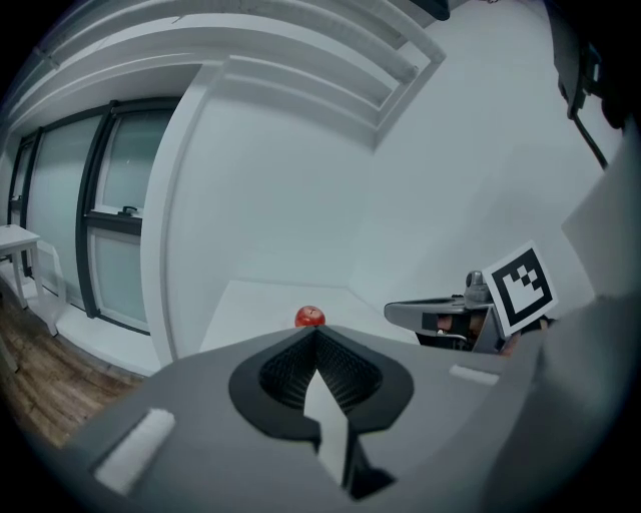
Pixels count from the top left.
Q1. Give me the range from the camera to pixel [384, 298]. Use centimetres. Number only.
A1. 58.4

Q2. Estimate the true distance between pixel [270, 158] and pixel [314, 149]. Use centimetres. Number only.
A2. 22.0

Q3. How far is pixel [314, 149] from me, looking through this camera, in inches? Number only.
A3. 25.7

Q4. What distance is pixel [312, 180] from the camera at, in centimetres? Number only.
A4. 67.9

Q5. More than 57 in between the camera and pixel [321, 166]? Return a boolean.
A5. False

